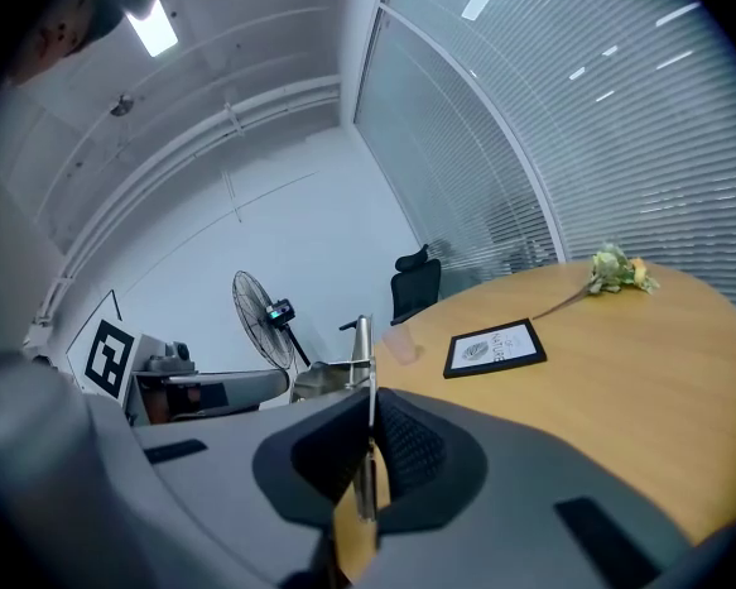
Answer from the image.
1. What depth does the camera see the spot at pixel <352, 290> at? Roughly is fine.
1.68 meters
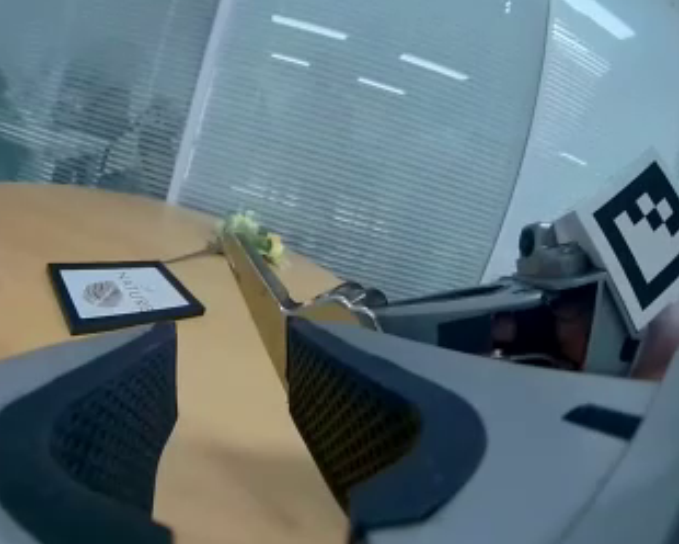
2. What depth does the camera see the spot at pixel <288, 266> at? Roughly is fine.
0.80 meters
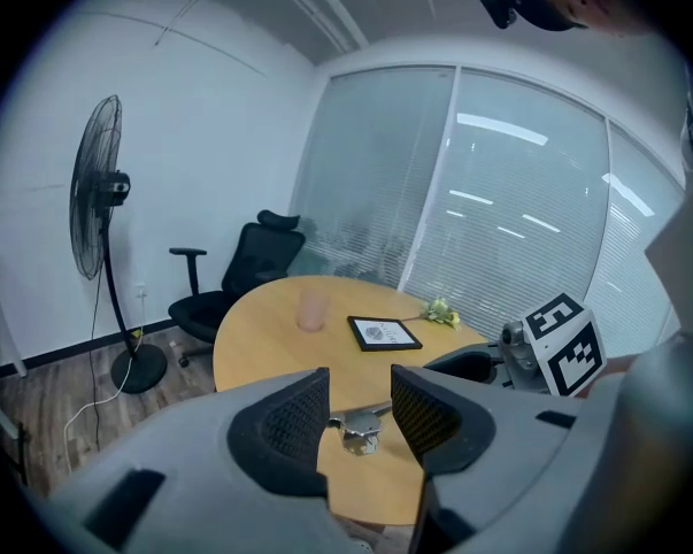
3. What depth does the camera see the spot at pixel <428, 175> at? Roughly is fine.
0.86 meters
